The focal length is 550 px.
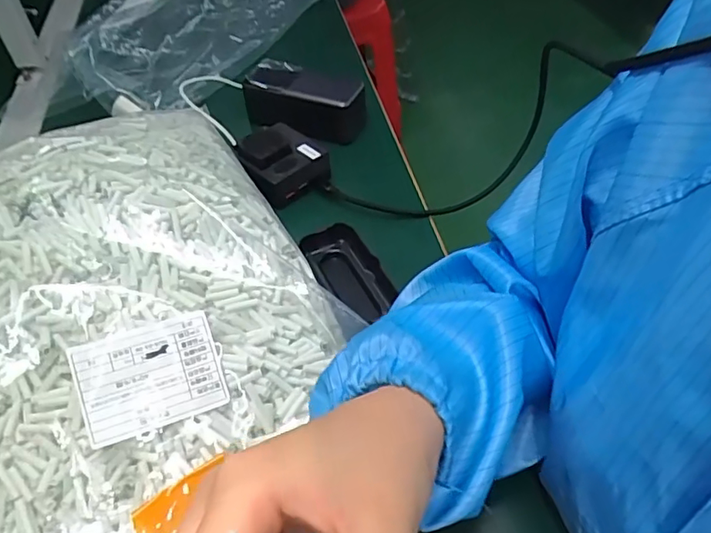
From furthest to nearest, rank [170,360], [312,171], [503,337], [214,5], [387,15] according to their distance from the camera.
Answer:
[387,15] → [214,5] → [312,171] → [170,360] → [503,337]

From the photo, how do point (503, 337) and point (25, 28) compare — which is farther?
point (25, 28)

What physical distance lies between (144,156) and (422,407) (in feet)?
1.016

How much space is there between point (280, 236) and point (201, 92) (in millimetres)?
329

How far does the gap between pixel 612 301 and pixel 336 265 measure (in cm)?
26.4

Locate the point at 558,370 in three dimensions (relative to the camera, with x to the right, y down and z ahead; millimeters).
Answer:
(102, 52, 273)

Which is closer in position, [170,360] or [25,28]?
[170,360]

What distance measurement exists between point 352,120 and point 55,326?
36.3 cm

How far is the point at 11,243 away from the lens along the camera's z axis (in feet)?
1.147

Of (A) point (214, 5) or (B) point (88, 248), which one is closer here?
(B) point (88, 248)

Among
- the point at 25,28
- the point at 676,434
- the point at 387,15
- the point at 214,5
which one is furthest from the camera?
the point at 387,15

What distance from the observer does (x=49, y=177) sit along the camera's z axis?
38.6 centimetres

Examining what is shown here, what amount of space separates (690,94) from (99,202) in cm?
34.7

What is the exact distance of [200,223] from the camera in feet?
1.268

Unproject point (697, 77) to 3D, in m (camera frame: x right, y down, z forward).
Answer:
(0.134, -0.074, 0.213)

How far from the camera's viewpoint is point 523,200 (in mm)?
344

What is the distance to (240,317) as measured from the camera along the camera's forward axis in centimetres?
36.3

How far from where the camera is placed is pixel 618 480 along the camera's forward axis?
22.8 cm

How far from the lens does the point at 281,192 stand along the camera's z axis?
521 millimetres

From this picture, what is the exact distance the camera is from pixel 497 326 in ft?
0.821

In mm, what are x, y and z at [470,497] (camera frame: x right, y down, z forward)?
(47, 94, 223)

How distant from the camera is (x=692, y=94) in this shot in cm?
21.5

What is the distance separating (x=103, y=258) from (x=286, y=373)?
142 millimetres
